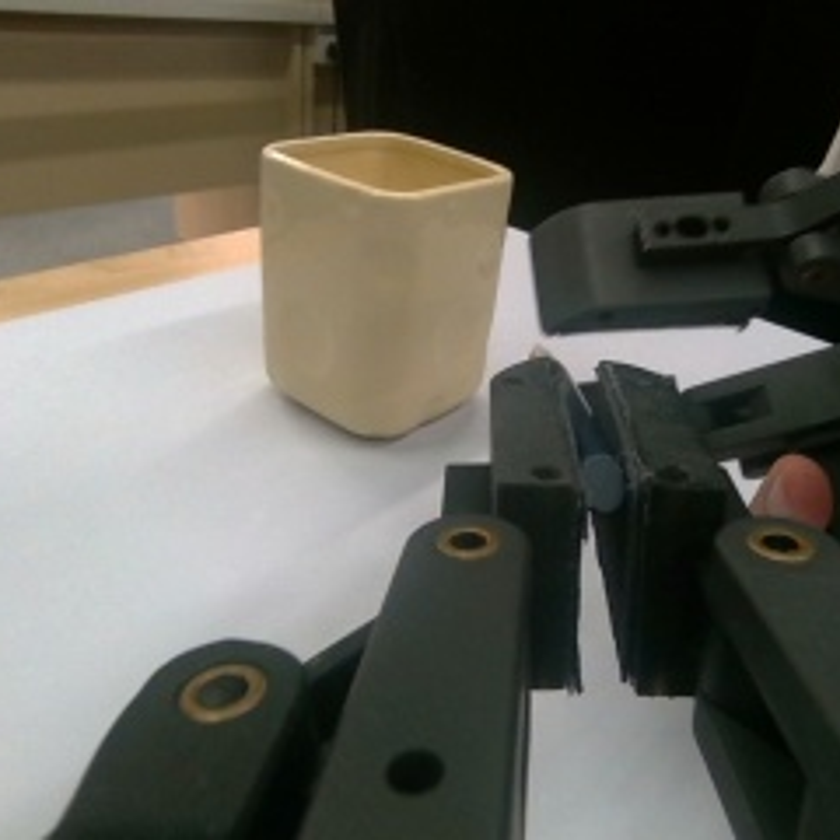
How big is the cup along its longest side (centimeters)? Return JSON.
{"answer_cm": 14}
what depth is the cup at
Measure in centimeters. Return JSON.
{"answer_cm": 29}
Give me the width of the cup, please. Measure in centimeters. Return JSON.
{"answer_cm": 10}
